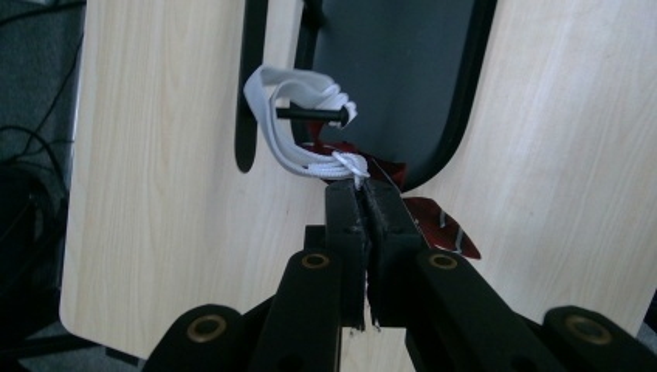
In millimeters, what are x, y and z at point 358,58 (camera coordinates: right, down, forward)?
(27, -117, 306)

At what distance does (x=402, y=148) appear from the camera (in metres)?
0.312

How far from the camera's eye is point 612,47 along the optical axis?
0.905 ft

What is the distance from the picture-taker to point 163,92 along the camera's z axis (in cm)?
34.4

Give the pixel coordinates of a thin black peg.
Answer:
(310,113)

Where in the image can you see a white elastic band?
(290, 126)

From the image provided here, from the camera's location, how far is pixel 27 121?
44.69 inches

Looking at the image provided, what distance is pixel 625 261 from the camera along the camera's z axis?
299 mm

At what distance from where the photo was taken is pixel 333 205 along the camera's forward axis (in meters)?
0.094

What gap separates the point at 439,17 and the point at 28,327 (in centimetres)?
147.2

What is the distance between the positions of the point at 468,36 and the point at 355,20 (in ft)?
0.328

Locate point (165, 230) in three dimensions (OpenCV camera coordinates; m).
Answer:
(-0.180, 0.048, 0.369)

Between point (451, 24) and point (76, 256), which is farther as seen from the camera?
point (76, 256)

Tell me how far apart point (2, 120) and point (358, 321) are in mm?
1576

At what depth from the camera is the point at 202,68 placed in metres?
0.334

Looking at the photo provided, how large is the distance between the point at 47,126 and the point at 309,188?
1.240 m

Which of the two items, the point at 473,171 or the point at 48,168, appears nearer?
the point at 473,171

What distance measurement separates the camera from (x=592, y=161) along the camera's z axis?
0.956ft
